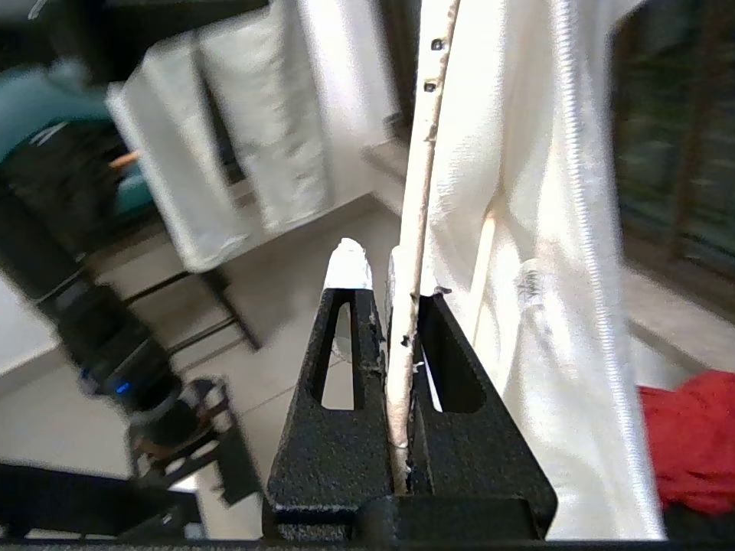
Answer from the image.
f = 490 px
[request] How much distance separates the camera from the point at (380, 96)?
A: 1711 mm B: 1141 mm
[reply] A
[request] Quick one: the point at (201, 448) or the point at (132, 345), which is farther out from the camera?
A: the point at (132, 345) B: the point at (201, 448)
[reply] B
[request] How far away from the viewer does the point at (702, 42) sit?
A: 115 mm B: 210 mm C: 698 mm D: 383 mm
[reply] C
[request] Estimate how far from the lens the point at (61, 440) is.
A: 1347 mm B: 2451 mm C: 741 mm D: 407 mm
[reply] A
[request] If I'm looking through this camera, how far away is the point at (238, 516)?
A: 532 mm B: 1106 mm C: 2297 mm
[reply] A
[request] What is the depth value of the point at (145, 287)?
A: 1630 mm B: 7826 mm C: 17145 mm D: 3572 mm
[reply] A
